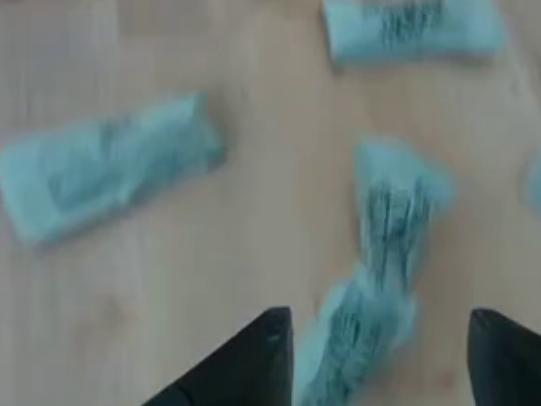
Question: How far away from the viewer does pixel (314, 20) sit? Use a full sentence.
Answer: Measured from the camera, pixel (314, 20) is 204 millimeters away.

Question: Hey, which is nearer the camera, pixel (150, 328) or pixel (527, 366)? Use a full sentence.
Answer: Of pixel (150, 328) and pixel (527, 366), the shallower in depth is pixel (527, 366).

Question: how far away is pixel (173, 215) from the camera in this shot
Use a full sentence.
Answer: The depth of pixel (173, 215) is 170 millimeters.

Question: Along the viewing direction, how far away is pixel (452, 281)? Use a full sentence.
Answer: The z-distance from the camera to pixel (452, 281) is 164 millimeters.

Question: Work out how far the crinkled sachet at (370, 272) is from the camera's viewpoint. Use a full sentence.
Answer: The camera sees the crinkled sachet at (370, 272) at a depth of 155 millimeters.

